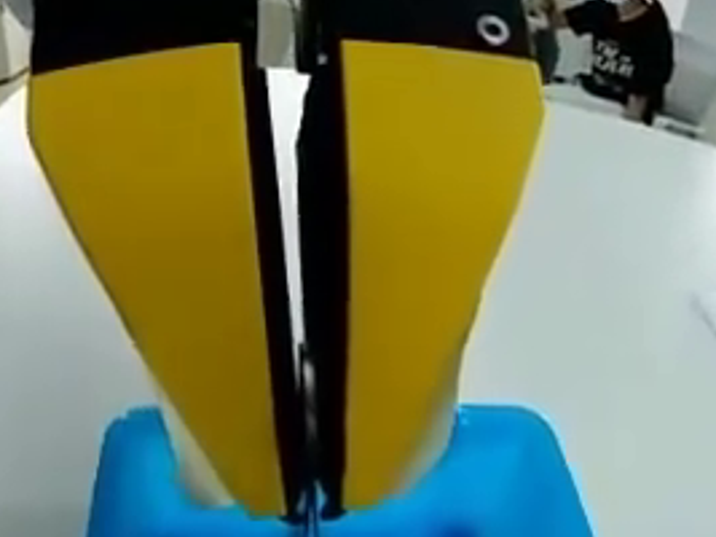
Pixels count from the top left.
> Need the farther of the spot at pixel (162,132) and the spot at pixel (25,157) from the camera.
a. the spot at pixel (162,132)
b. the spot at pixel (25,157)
b.
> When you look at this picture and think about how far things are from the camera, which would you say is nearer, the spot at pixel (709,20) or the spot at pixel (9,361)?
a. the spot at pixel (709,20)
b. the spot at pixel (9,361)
b.
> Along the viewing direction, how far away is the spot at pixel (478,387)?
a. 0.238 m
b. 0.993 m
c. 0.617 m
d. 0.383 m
a.
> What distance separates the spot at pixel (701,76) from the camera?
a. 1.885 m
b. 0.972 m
a.
